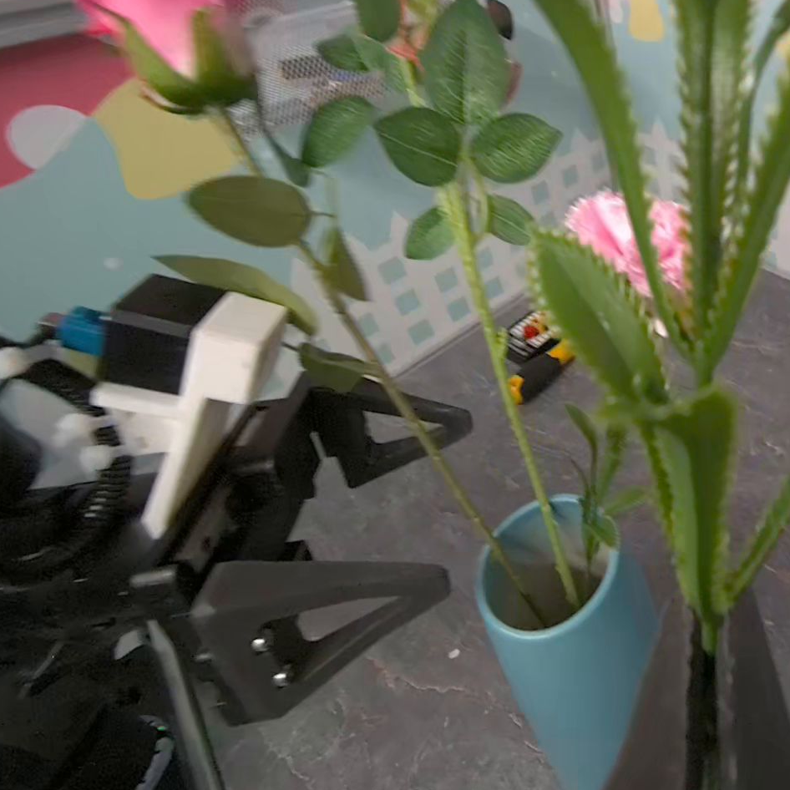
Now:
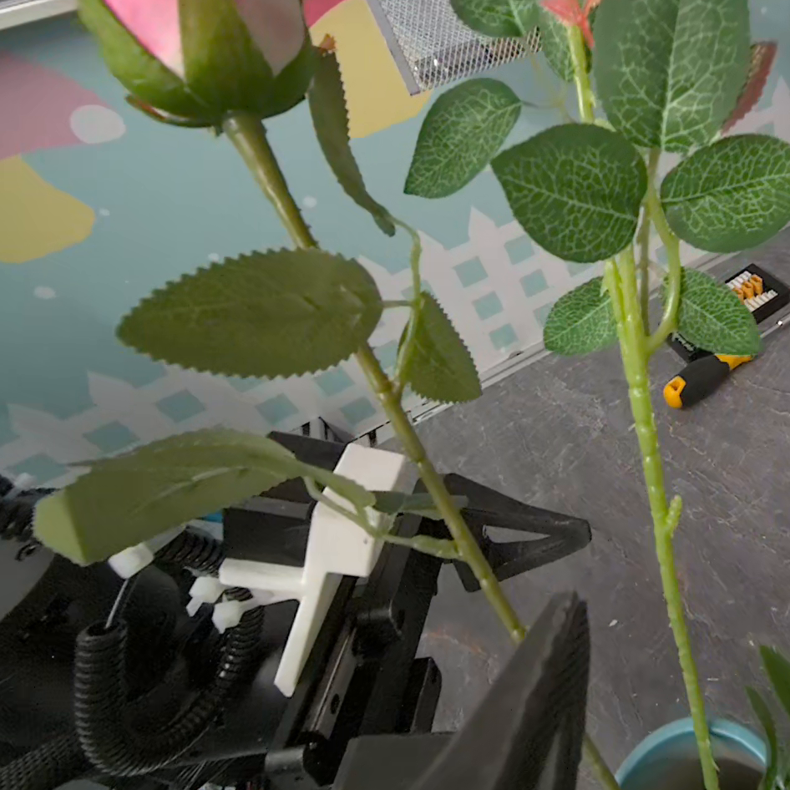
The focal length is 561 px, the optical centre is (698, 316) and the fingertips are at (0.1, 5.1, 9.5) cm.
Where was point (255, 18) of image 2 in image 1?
[232, 48]
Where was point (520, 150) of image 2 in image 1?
[386, 119]
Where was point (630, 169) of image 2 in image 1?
[450, 134]
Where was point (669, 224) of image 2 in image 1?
[477, 169]
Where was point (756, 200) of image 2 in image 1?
[526, 151]
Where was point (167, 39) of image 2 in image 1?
[181, 59]
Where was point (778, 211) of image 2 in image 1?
[540, 157]
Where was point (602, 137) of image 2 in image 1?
[432, 115]
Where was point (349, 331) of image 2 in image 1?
[293, 228]
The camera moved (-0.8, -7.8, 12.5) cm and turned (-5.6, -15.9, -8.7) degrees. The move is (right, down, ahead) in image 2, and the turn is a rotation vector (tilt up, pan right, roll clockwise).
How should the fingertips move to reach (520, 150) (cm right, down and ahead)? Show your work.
In image 1: (386, 119)
Lens distortion: small, but non-square pixels can throw off triangulation
Depth ≈ 13.2 cm
Right of the camera ≈ -4.2 cm
Down from the camera ≈ -3.6 cm
Offset = (right, down, depth) - fingertips = (-4.2, -3.6, 13.2) - (0.1, 5.1, 9.5) = (-4.3, -8.7, 3.7) cm
Between the fingers? no
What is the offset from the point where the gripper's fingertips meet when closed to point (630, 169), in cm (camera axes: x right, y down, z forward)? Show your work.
In image 1: (450, 134)
Lens distortion: small, but non-square pixels can throw off triangulation
Depth ≈ 13.8 cm
Right of the camera ≈ -1.7 cm
Down from the camera ≈ -3.3 cm
Offset = (right, down, depth) - fingertips = (-1.7, -3.3, 13.8) - (0.1, 5.1, 9.5) = (-1.8, -8.4, 4.3) cm
Between the fingers? no
